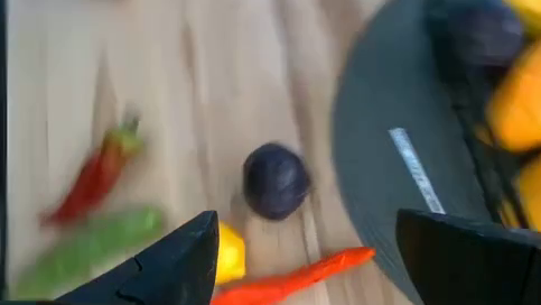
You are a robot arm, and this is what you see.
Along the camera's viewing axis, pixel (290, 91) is 35.5 cm out.
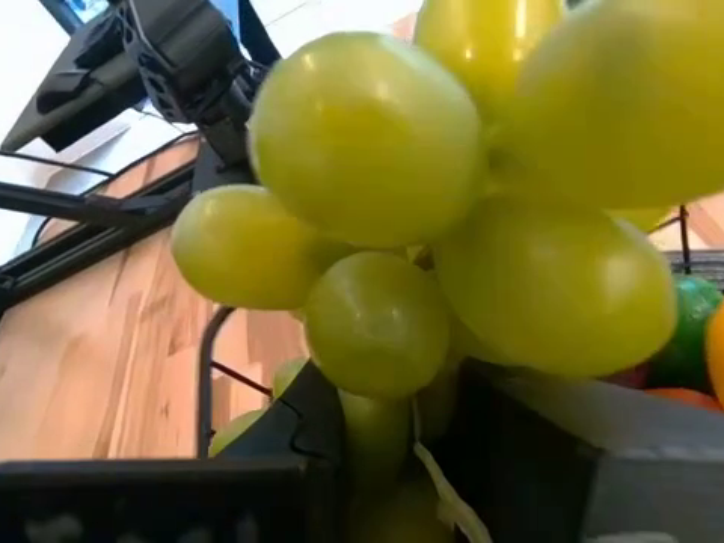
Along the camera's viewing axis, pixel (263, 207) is 7.1 cm out.
